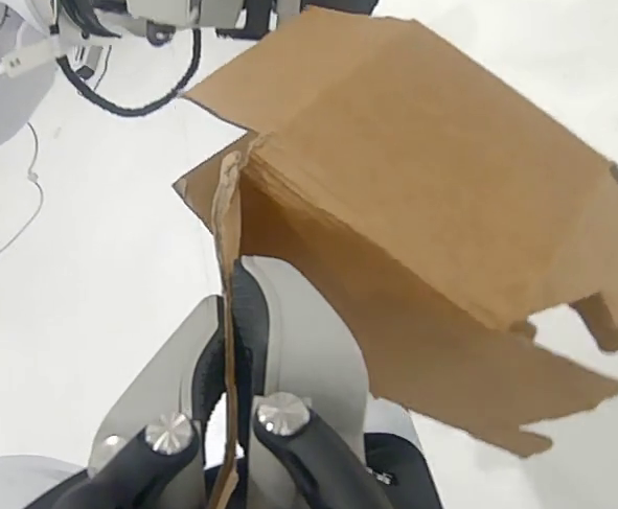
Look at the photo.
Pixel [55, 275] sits 225 cm from the camera.
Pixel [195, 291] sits 161 cm from the camera.
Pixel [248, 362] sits 11 cm from the camera.
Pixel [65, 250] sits 228 cm from the camera.
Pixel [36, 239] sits 252 cm from the camera.
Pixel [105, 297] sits 193 cm from the camera.
